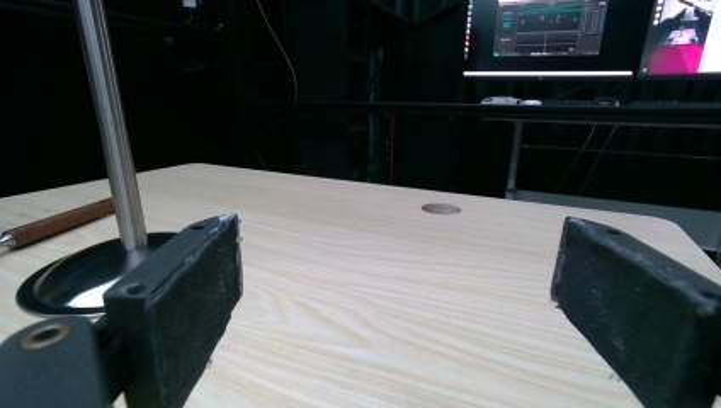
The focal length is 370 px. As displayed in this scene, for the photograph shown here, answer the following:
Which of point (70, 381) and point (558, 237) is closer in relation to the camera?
point (70, 381)

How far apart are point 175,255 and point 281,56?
4.101 feet

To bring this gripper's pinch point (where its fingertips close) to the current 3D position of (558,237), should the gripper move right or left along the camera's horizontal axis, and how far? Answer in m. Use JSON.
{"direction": "right", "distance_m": 0.191}

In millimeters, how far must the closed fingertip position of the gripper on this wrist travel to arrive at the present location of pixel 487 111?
797

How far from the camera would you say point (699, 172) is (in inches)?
58.35

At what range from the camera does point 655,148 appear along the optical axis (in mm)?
1510

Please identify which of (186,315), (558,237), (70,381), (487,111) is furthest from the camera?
(487,111)

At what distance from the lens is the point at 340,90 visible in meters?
1.16

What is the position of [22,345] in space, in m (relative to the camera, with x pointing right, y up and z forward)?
(-0.049, -0.021, 0.054)

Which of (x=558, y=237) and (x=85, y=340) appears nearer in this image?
(x=85, y=340)

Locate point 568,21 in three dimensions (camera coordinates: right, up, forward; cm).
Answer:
(50.3, 44.0, 88.3)

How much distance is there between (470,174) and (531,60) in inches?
32.33

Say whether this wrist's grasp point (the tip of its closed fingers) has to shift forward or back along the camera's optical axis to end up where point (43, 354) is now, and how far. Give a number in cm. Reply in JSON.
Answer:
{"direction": "back", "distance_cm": 6.0}

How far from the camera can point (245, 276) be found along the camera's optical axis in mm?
290

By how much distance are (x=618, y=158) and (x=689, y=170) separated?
25.5cm

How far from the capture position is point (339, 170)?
118.7 cm

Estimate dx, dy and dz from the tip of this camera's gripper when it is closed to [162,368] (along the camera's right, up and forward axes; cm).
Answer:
(-4.3, -2.2, -4.9)

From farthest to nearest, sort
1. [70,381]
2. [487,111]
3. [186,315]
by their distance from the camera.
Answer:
[487,111]
[186,315]
[70,381]

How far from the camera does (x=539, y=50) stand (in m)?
0.92

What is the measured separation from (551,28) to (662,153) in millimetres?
1004

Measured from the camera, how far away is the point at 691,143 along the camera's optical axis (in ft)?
4.82

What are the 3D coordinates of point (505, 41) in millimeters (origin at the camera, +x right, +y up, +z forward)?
(369, 410, 930)

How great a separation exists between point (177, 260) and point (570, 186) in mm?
1876

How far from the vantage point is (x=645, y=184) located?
5.079 ft

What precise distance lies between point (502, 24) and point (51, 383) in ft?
3.52

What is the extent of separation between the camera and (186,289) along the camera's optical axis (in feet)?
0.23

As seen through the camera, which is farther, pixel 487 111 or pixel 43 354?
pixel 487 111
